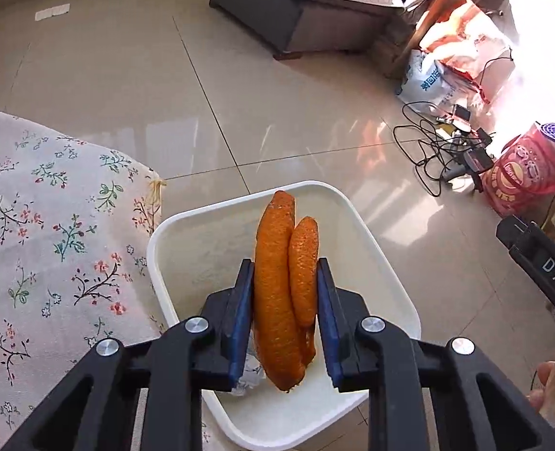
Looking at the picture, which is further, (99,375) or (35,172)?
(35,172)

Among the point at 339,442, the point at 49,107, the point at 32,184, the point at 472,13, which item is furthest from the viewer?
the point at 472,13

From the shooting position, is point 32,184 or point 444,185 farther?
point 444,185

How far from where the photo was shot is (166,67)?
2.431 feet

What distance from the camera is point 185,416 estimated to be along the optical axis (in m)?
0.050

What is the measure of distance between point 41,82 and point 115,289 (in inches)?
31.68

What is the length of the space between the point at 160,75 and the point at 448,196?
95.3cm

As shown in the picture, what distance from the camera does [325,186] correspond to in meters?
0.321

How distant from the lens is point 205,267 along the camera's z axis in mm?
313

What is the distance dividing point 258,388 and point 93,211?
1.053 feet

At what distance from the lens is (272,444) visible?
0.181 meters

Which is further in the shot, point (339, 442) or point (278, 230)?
point (339, 442)

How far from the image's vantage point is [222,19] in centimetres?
98.5

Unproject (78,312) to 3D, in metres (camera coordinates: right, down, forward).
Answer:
(-0.146, 0.067, 0.177)

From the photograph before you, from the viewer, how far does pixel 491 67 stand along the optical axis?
86.0 centimetres

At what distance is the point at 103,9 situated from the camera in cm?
82.0

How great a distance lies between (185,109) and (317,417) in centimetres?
69.9

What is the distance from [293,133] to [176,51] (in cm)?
48.4

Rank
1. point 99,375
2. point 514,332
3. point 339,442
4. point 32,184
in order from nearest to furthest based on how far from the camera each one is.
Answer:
point 99,375 → point 32,184 → point 339,442 → point 514,332

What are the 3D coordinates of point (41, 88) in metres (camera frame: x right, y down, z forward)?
(-0.668, -0.359, 0.565)

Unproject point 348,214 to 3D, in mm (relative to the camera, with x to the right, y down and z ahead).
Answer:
(78, -11, 320)

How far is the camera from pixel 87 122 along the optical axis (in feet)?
1.871

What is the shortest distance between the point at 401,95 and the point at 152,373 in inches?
50.53
